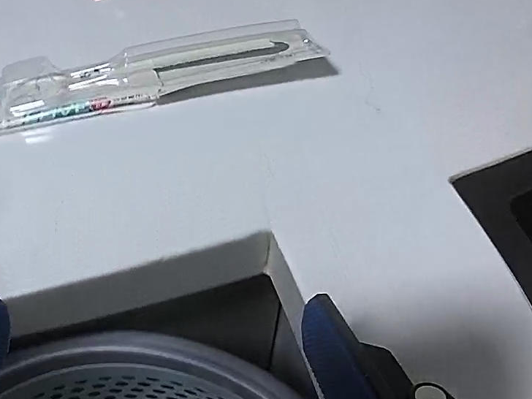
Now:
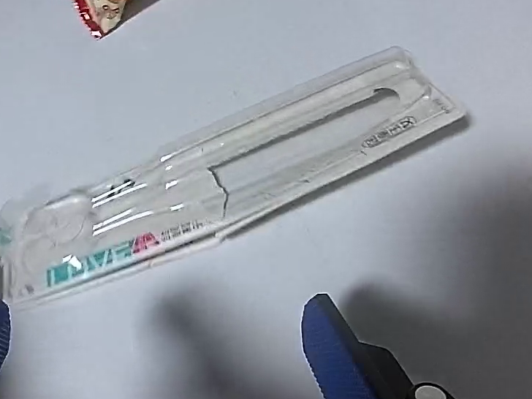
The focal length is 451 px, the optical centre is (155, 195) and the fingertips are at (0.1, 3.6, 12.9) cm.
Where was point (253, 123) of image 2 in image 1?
[191, 47]
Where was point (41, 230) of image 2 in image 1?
[26, 92]
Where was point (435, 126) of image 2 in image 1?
[305, 57]
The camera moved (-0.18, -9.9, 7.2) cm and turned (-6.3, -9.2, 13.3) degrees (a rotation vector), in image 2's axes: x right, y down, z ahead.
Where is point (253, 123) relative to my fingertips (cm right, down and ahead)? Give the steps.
In image 1: (191, 47)
Lens distortion: small
Without the rotation = (191, 47) rotated by (6.3, 9.2, -13.3) degrees = (224, -27)
Shift in y = -27 - 123 = -150 px
Pixels from centre = -27 - 195 = -222 px
Depth = (focal length * move down - pixels from centre * move ahead) / shift = (451 * (-9.9) - (-222) * 7.2) / (-150) = (-4464.9 - (-1598.4)) / (-150) = -2866.5 / (-150) = 19.1 cm
Right of the camera ~ 4.3 cm
Down from the camera ~ -3.1 cm
Offset = (right, down, depth) - fingertips = (4.3, -3.1, 19.1) - (0.1, 3.6, 12.9) = (4.2, -6.7, 6.2) cm
Between the fingers? no
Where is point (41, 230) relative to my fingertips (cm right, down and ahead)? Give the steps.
In image 1: (26, 92)
Lens distortion: small
Without the rotation = (26, 92) rotated by (6.3, 9.2, -13.3) degrees = (73, 68)
Shift in y = 68 - 230 = -162 px
Pixels from centre = 68 - 195 = -127 px
Depth = (focal length * move down - pixels from centre * move ahead) / shift = (451 * (-9.9) - (-127) * 7.2) / (-162) = (-4464.9 - (-914.4)) / (-162) = -3550.5 / (-162) = 21.9 cm
Right of the camera ~ -5.7 cm
Down from the camera ~ 1.7 cm
Offset = (right, down, depth) - fingertips = (-5.7, 1.7, 21.9) - (0.1, 3.6, 12.9) = (-5.8, -1.9, 9.0) cm
Between the fingers? no
